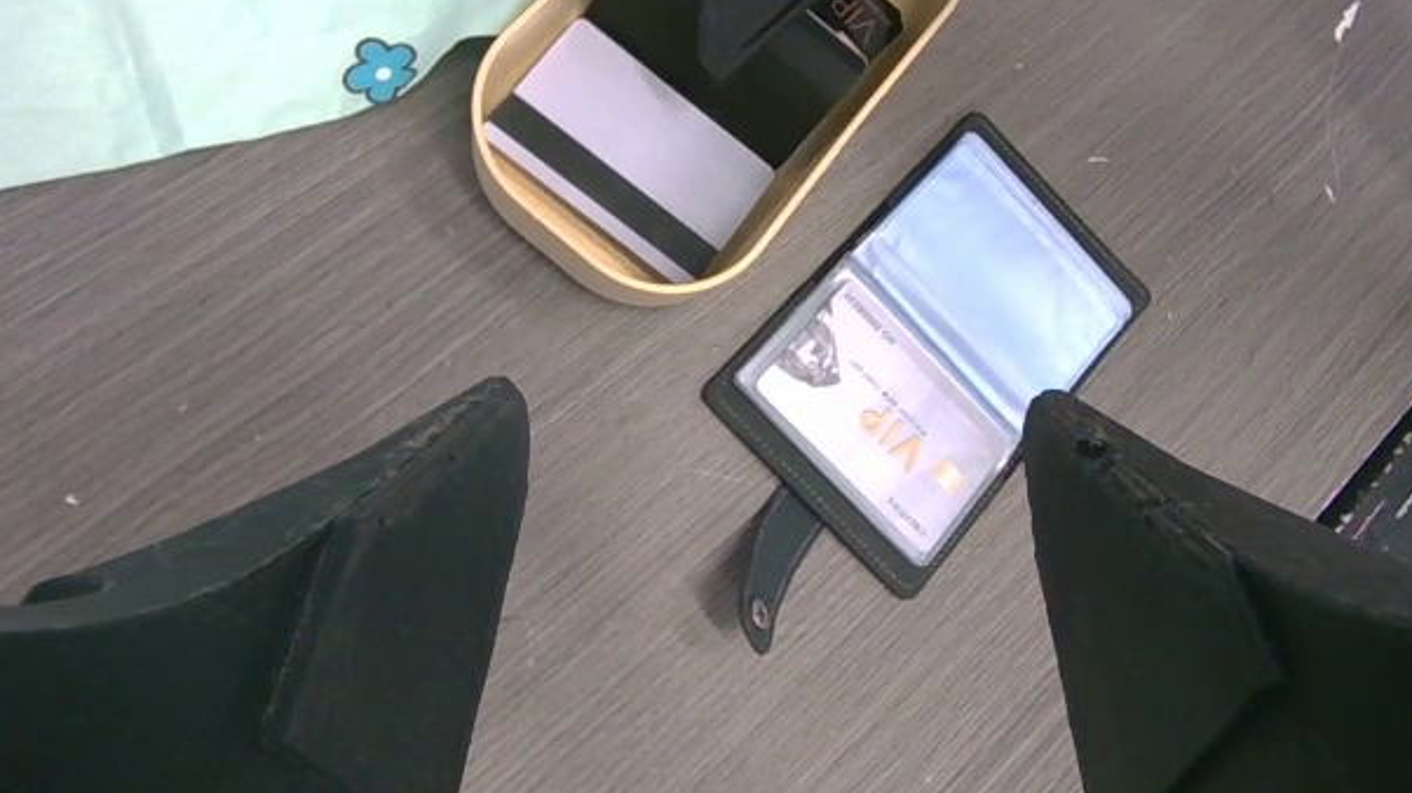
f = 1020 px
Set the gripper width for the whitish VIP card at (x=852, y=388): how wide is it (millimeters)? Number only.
56

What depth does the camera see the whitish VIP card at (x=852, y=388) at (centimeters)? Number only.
35.6

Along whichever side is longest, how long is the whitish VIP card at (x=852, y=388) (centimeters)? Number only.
8.8

